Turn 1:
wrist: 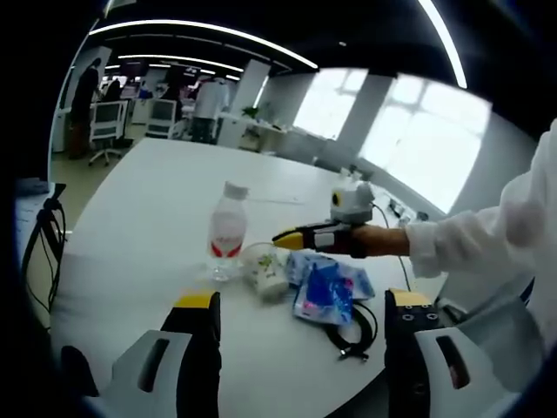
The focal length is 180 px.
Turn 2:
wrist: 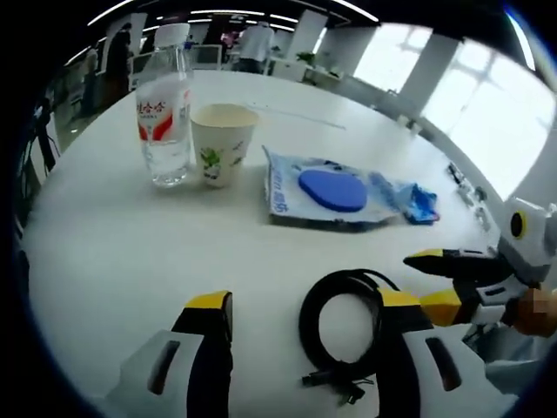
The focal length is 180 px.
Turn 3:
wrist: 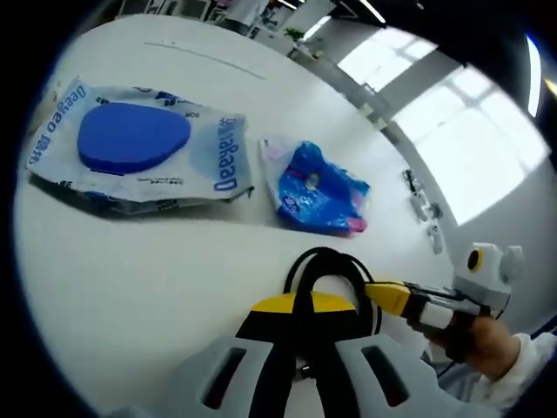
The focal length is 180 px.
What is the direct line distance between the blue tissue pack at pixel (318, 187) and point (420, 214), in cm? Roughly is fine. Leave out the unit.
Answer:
61
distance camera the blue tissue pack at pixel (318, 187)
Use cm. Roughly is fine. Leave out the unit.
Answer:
19
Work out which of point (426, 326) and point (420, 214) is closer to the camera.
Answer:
point (426, 326)
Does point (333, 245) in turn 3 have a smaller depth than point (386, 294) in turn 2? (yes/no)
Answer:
No
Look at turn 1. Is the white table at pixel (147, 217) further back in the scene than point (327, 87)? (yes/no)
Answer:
No
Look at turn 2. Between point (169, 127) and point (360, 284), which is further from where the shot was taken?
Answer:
point (360, 284)
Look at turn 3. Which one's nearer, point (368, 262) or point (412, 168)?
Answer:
point (368, 262)
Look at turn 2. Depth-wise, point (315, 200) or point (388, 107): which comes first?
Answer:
point (315, 200)
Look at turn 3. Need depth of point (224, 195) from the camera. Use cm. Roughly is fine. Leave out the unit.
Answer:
11
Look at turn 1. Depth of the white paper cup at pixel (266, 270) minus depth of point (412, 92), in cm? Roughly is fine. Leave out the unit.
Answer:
-179
